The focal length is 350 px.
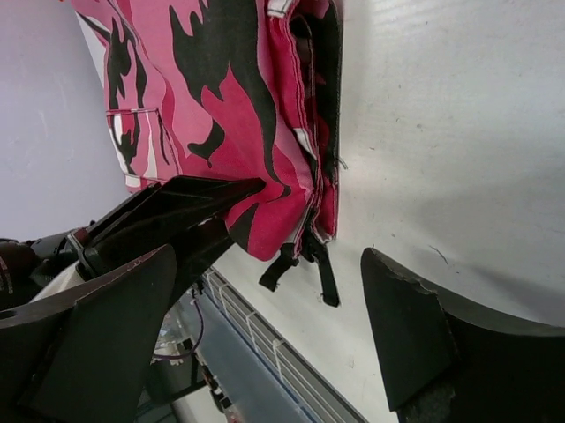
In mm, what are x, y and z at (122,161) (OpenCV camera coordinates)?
(-199, -68, 426)

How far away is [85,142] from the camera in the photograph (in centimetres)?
85.4

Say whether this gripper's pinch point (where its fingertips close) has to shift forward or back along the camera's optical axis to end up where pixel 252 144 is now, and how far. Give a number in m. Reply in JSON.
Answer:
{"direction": "forward", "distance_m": 0.056}

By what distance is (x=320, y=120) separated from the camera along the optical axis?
187 mm

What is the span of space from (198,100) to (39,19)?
2.504ft

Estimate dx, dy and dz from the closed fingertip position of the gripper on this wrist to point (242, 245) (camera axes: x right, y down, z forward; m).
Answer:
(-0.020, 0.002, 0.078)

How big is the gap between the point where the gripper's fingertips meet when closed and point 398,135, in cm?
7.8

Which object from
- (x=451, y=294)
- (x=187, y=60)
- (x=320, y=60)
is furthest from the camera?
(x=187, y=60)

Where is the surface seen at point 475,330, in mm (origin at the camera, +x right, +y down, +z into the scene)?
(36, 21, 64)

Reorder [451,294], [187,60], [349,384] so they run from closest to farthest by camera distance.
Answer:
[451,294]
[187,60]
[349,384]

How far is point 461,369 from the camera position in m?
0.068

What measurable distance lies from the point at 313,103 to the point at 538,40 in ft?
0.332

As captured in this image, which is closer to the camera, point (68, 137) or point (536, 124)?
point (536, 124)

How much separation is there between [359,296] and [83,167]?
2.845ft

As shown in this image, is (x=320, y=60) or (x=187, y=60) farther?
(x=187, y=60)

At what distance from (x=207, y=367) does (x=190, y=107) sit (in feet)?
3.397

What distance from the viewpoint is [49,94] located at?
30.88 inches

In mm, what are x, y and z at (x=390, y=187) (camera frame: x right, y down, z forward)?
(52, -14, 168)

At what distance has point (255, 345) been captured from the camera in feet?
1.665

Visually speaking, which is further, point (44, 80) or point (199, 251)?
point (44, 80)

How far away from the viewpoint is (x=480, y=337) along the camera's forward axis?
61 millimetres

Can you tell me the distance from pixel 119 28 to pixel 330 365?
1.248 feet

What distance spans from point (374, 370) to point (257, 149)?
6.85 inches

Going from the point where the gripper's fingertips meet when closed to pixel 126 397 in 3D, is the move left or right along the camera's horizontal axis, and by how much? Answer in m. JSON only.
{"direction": "left", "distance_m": 0.041}

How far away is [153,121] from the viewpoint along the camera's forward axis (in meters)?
0.343

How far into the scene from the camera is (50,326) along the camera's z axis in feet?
0.229

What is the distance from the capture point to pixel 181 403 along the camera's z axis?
237.7 cm
